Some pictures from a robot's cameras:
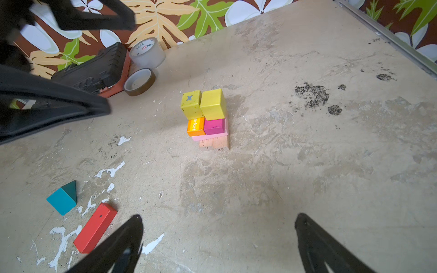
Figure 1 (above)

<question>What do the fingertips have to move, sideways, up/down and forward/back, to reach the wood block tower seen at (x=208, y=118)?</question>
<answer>13 mm left, 4 mm up and 157 mm forward in the hand's frame.</answer>
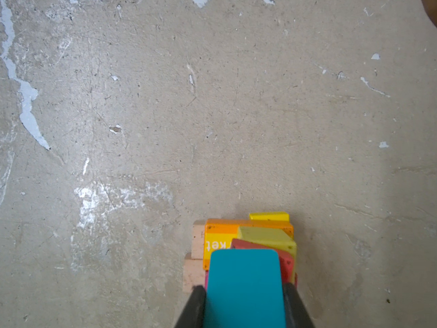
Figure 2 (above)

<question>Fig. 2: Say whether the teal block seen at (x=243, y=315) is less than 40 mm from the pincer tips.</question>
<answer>Yes.</answer>
